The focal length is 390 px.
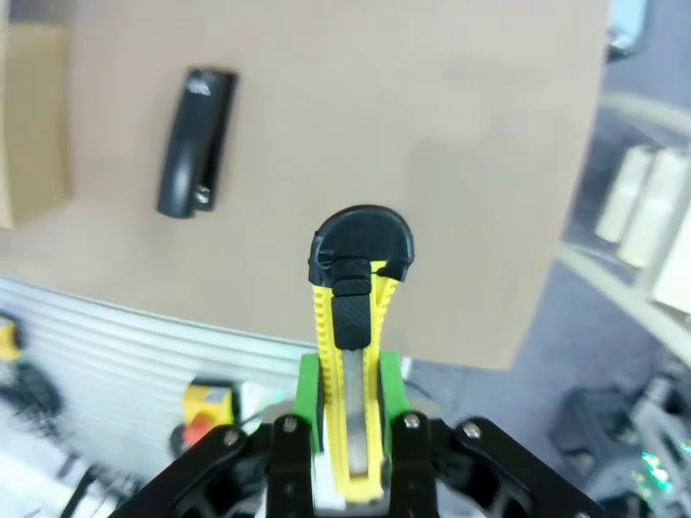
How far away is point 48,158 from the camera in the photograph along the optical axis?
11.16 inches

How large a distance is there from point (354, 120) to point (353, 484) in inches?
9.68

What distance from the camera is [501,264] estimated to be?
1.084 feet

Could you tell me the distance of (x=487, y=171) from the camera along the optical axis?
0.971ft

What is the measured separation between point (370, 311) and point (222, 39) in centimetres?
25.6

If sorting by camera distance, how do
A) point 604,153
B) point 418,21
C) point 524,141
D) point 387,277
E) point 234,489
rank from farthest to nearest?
point 604,153, point 524,141, point 418,21, point 387,277, point 234,489

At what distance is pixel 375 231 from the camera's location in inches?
4.91

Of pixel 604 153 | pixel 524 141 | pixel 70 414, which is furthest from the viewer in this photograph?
pixel 604 153

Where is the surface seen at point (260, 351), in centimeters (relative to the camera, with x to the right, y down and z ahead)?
(-12.3, 12.0, 54.3)

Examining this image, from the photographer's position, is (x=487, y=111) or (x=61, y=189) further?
(x=61, y=189)

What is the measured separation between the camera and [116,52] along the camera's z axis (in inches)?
10.32

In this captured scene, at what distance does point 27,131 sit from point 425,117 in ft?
1.125

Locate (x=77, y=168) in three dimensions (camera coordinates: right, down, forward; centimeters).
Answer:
(-26.4, -9.7, 31.1)

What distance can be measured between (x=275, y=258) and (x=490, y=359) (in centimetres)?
23.5

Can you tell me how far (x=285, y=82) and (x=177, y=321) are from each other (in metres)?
0.394

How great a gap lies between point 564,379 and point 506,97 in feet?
5.102

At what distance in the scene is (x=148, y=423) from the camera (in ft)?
2.144

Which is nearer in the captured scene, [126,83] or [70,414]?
[126,83]

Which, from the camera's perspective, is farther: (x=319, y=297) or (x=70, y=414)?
(x=70, y=414)

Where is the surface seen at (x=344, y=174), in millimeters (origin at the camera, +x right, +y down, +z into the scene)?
(-1, -74, 304)

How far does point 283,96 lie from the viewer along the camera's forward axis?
280 millimetres

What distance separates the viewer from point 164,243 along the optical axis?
13.41 inches

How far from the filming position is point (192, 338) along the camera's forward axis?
54.6cm
